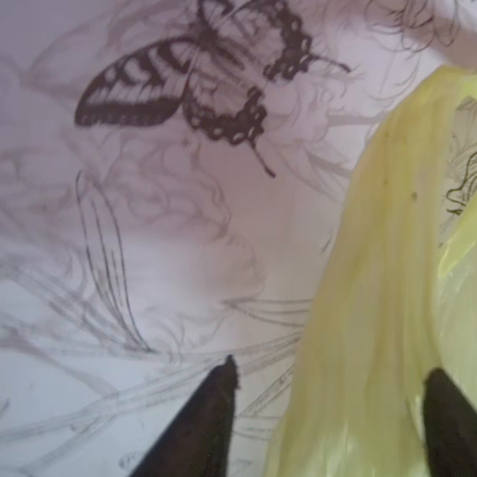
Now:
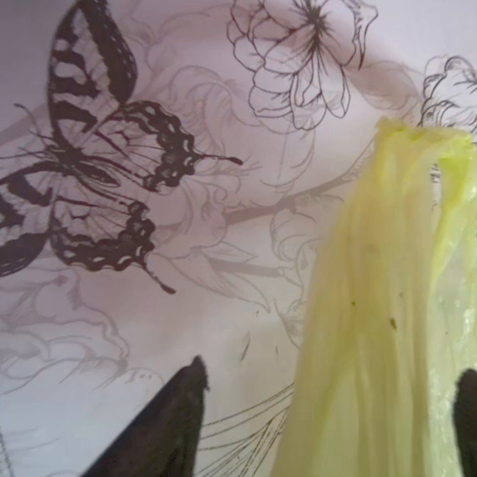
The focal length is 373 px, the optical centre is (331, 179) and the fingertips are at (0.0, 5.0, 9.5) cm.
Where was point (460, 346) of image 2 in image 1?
out of view
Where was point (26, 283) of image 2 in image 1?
[159, 137]
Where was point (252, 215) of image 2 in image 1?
[352, 122]
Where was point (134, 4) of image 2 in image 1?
out of view
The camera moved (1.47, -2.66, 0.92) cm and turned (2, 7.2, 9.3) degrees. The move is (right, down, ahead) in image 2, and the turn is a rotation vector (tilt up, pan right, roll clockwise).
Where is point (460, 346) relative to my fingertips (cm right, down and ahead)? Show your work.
In image 1: out of view, so can't triangulate
Depth by eye ≈ 15.4 cm
Right of the camera ≈ 5.3 cm
Down from the camera ≈ 6.5 cm
From the fingertips = (right, down, depth) - fingertips = (5.3, 6.5, 15.4) - (0.0, 5.0, 9.5) = (5.3, 1.5, 5.9) cm
Is that point where the fingertips would close? no
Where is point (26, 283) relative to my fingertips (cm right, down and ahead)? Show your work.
In image 1: (159, 137)
Lens distortion: small, but non-square pixels can throw off triangulation
Depth by eye ≈ 10.9 cm
Right of the camera = (x - centre x) × depth / focal length = (26 - 331) × 10.9 / 373 = -8.9 cm
Down from the camera = (y - centre y) × depth / focal length = (283 - 179) × 10.9 / 373 = 3.0 cm
From the fingertips = (right, down, depth) - fingertips = (-8.9, 3.0, 10.9) - (0.0, 5.0, 9.5) = (-8.9, -2.0, 1.4) cm
Is that point where the fingertips would close? no
